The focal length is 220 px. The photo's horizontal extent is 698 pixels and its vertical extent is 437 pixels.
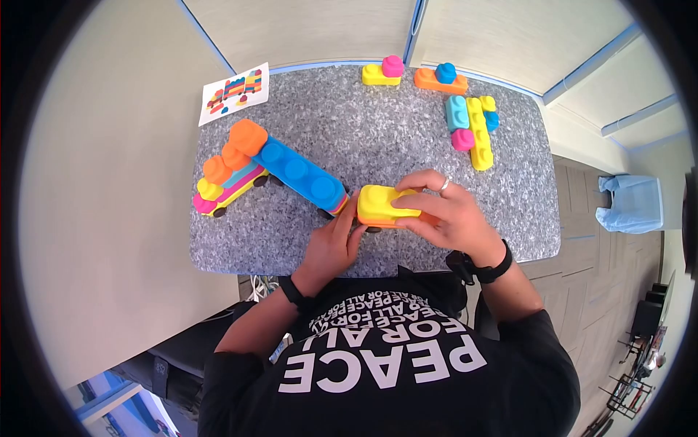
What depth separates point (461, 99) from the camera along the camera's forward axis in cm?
41.6

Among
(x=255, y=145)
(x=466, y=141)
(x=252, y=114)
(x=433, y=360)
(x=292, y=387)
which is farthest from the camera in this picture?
(x=252, y=114)

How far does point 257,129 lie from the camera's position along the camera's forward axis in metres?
0.263

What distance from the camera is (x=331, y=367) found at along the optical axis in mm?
207

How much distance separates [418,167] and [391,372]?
1.252 ft

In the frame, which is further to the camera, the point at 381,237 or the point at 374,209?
the point at 381,237

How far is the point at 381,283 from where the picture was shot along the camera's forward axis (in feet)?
1.590

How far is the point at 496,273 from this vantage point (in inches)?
11.78

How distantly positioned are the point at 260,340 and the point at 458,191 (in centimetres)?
39.0

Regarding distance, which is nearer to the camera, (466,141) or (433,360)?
(433,360)

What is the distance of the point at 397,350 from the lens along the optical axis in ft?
0.740

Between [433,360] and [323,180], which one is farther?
[323,180]

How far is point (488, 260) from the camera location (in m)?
0.292

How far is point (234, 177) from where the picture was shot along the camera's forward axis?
1.202 ft

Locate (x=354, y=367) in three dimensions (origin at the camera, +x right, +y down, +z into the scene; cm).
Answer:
(-0.5, 15.6, 20.6)

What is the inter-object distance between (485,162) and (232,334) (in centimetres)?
60.8

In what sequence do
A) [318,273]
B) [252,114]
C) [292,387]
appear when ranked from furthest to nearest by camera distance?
[252,114], [318,273], [292,387]

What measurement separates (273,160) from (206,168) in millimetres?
150

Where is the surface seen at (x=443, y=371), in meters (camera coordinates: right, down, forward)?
(0.089, 0.158, 0.189)

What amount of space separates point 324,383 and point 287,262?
29.2 centimetres

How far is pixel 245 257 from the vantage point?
44.2cm

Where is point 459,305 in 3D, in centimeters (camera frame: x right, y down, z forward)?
(25.7, 21.1, 50.7)

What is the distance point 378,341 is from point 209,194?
0.388 meters
